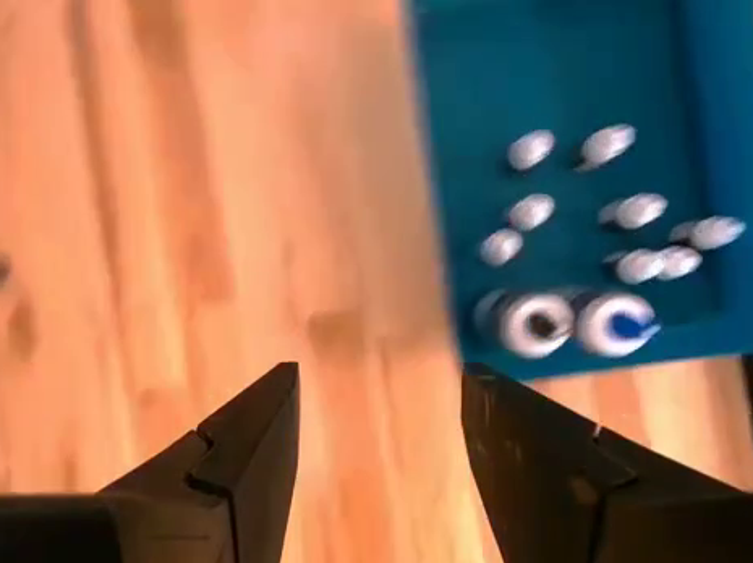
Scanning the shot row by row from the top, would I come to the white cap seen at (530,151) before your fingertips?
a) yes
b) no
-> a
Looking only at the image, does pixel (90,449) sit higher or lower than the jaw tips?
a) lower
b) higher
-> a
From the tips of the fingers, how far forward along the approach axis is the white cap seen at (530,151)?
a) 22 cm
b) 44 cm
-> a
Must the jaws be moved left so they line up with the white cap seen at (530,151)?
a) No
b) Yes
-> a
